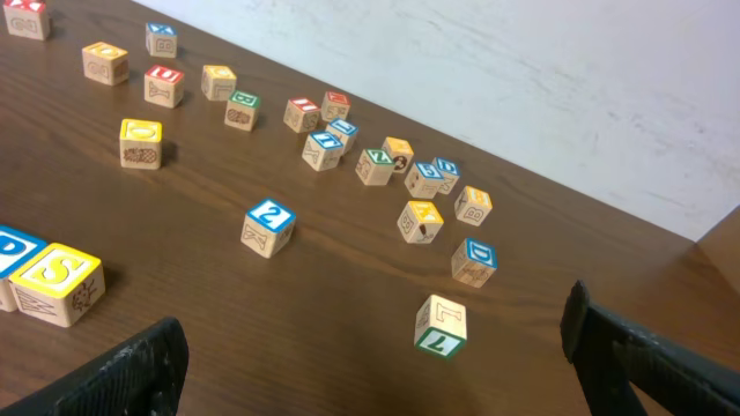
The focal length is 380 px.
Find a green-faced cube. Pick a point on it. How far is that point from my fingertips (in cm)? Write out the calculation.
Where the fingertips would meet: pixel (365, 343), depth ≈ 9.5 cm
Green-faced cube: pixel (441, 334), depth ≈ 27.1 cm
Forward = object depth - fingertip depth = 27.1 - 9.5 = 17.6 cm
Right of the fingertips ≈ 5.4 cm
Down from the fingertips ≈ 5.8 cm
Distance = sqrt(forward^2 + right^2 + down^2) = sqrt(17.6^2 + 5.4^2 + 5.8^2) = 19.3 cm
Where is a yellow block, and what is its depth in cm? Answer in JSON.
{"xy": [52, 273], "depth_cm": 20.3}
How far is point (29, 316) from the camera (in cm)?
21.1
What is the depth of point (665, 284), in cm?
49.6
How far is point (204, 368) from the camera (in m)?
0.223
